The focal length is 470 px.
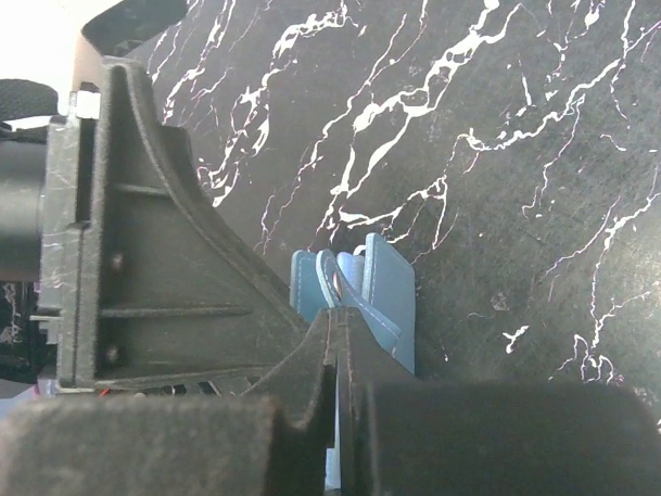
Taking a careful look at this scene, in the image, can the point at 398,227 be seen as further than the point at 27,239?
Yes

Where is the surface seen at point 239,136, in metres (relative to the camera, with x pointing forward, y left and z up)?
(0.363, 0.069, 0.085)

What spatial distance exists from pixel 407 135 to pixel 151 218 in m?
0.171

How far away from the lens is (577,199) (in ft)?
0.715

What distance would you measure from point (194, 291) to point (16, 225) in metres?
0.070

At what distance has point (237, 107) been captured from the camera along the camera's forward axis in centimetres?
37.1

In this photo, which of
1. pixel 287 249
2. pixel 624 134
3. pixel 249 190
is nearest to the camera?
pixel 624 134

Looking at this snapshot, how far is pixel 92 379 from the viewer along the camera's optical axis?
0.142 metres

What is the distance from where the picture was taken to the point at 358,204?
0.289 metres

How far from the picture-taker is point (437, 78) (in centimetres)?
27.4

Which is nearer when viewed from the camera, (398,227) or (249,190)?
(398,227)

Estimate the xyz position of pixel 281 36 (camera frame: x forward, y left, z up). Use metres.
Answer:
(0.357, 0.037, 0.159)

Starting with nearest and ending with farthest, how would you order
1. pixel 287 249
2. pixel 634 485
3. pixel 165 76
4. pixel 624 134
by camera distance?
pixel 634 485 < pixel 624 134 < pixel 287 249 < pixel 165 76

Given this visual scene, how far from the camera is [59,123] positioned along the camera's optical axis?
16.2cm

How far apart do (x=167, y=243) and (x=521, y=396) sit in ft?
0.456

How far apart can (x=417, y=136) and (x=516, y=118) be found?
0.184 feet

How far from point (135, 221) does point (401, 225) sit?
15.5cm

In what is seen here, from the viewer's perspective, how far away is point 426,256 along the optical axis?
10.09 inches

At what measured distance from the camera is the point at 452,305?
0.243 meters

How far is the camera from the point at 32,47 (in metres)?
0.510

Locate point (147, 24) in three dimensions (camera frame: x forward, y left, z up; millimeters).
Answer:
(203, 78, 95)

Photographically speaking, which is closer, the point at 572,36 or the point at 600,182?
the point at 600,182

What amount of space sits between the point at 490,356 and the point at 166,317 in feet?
0.501
